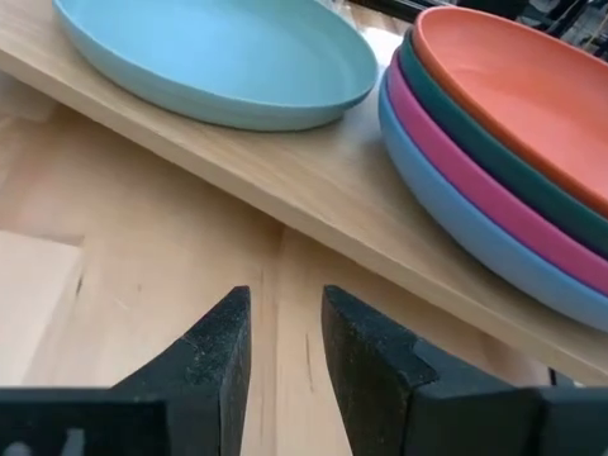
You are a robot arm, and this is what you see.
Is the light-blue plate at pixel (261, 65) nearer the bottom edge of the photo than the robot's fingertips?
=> No
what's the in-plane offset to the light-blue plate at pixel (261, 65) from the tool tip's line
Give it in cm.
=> Left: 0.7 cm, up: 6.1 cm
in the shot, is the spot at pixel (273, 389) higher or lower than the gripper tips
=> Lower
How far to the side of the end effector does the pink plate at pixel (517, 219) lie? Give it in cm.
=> Right: 7.7 cm
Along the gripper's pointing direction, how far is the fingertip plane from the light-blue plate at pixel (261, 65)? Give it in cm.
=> 17.5 cm
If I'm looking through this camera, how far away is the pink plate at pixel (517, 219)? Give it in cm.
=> 13.7 cm
